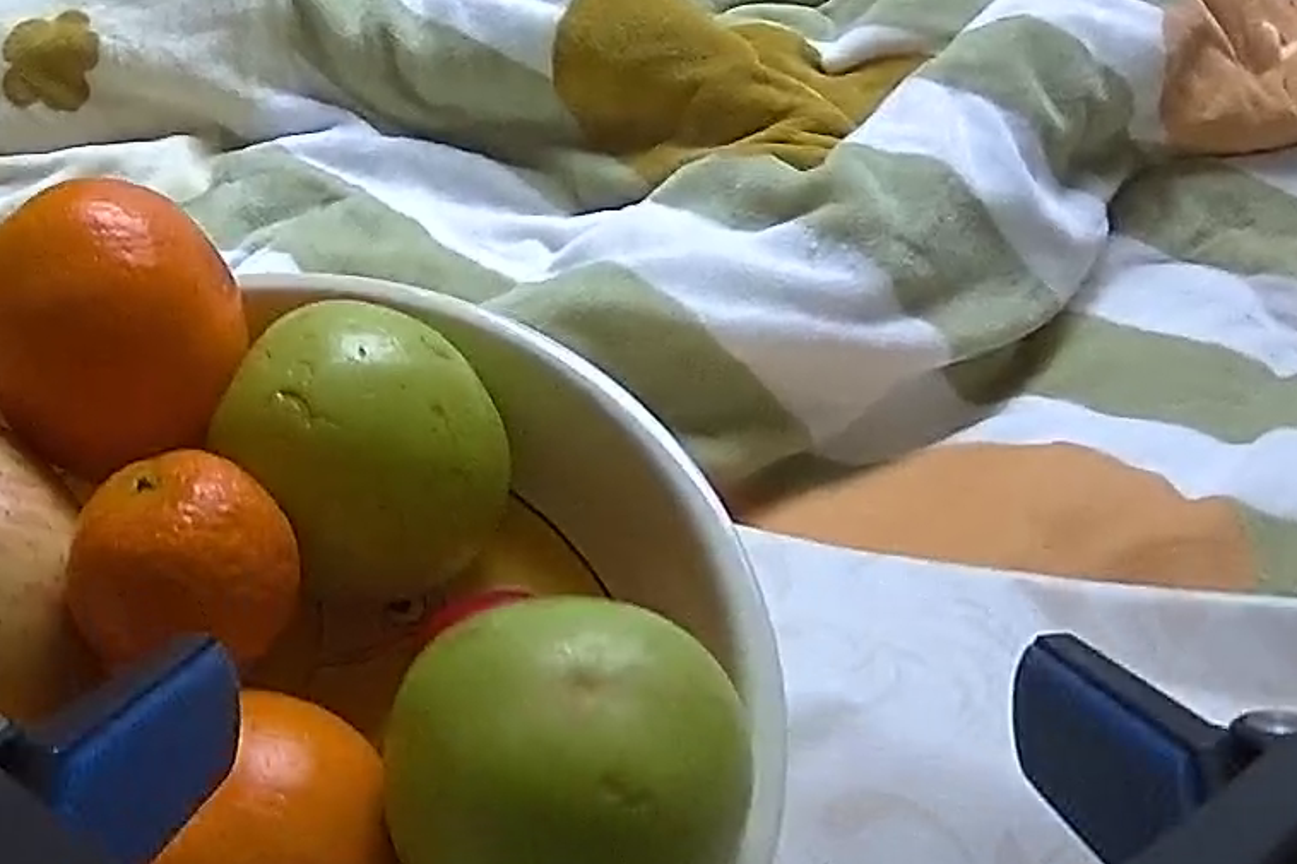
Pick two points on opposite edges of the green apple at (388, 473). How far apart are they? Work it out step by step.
Actual size ≈ 5.6 cm
Edges: (279, 318), (461, 577)
Size in the image = √((461 - 279)² + (577 - 318)²) = 317 px
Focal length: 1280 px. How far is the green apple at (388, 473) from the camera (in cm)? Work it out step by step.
Distance from the camera = focal length × actual size / size in the image = 1280 × 5.6 / 317 = 22.6 cm
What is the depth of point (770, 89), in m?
0.586
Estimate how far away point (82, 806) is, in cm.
9.5
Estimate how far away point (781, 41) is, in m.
0.667
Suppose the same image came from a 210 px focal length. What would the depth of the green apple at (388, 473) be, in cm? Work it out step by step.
Distance from the camera = focal length × actual size / size in the image = 210 × 5.6 / 317 = 3.7 cm
